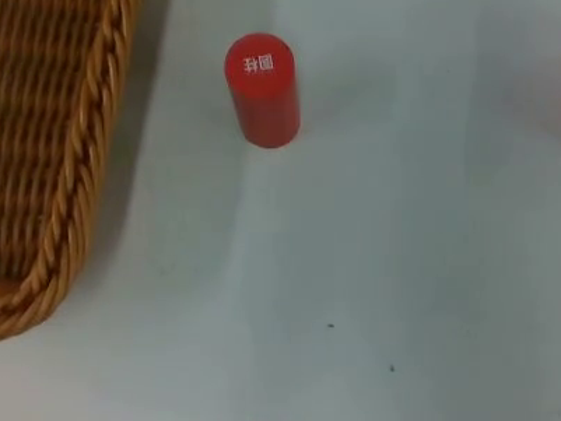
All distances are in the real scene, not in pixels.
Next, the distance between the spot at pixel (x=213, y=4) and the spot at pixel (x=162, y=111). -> The direct distance between the spot at pixel (x=213, y=4) and the spot at pixel (x=162, y=111) works out to 2.4 inches.
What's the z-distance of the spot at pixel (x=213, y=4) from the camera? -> The estimated depth of the spot at pixel (x=213, y=4) from the camera is 17.2 inches.
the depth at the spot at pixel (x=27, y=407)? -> The distance from the camera to the spot at pixel (x=27, y=407) is 15.1 inches.
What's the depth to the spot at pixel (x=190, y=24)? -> Relative to the camera, the spot at pixel (x=190, y=24) sits at a depth of 17.1 inches.
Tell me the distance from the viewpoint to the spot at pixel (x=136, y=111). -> Relative to the camera, the spot at pixel (x=136, y=111) sits at a depth of 16.7 inches.
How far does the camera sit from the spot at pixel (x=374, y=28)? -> The estimated depth of the spot at pixel (x=374, y=28) from the camera is 16.8 inches.
